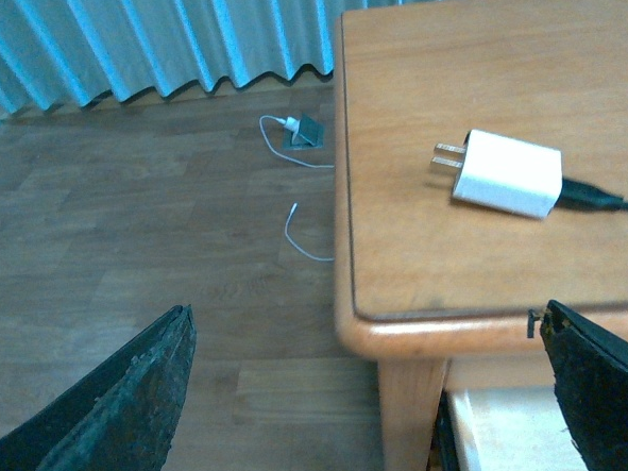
<question>Camera-wise, the point at [41, 440] or the point at [289, 180], which is closer?</question>
<answer>the point at [41, 440]</answer>
<question>Which one is less deep in the scene, the point at [587, 351] or the point at [337, 32]?</question>
<answer>the point at [587, 351]</answer>
<question>Is the point at [476, 300] less than 10 centimetres away from where the picture was taken? Yes or no?</question>
<answer>no</answer>
<question>depth of the point at [64, 93]
A rough figure will do. Spell it out.</question>
<answer>one hundred fifty-nine centimetres</answer>
